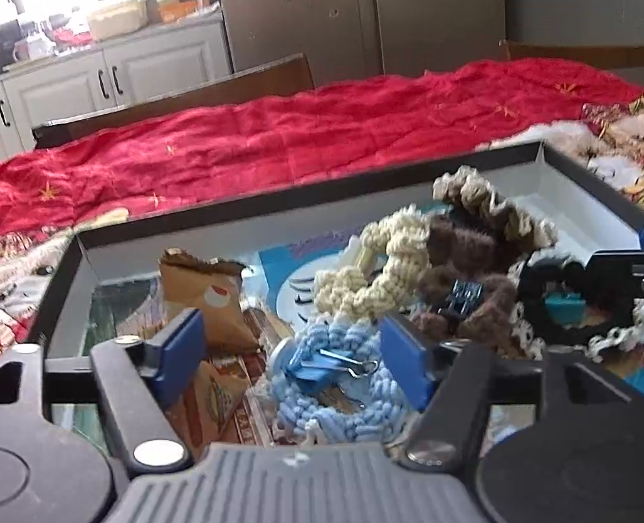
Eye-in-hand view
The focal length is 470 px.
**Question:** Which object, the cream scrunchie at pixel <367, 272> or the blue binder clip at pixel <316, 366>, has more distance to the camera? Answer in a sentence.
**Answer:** Depth comparison of the cream scrunchie at pixel <367, 272> and the blue binder clip at pixel <316, 366>: the farther is the cream scrunchie.

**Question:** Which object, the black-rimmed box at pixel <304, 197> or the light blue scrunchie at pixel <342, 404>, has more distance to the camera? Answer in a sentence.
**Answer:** Depth comparison of the black-rimmed box at pixel <304, 197> and the light blue scrunchie at pixel <342, 404>: the farther is the black-rimmed box.

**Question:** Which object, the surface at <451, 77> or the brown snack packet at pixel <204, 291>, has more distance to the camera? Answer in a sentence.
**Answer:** Depth comparison of the surface at <451, 77> and the brown snack packet at pixel <204, 291>: the farther is the surface at <451, 77>.

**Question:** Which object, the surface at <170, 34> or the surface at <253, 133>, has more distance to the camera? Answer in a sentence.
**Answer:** Depth comparison of the surface at <170, 34> and the surface at <253, 133>: the farther is the surface at <170, 34>.

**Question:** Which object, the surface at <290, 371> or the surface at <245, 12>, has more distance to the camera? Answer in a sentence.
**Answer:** Depth comparison of the surface at <290, 371> and the surface at <245, 12>: the farther is the surface at <245, 12>.

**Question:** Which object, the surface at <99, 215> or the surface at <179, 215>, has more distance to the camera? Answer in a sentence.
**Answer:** Depth comparison of the surface at <99, 215> and the surface at <179, 215>: the farther is the surface at <99, 215>.

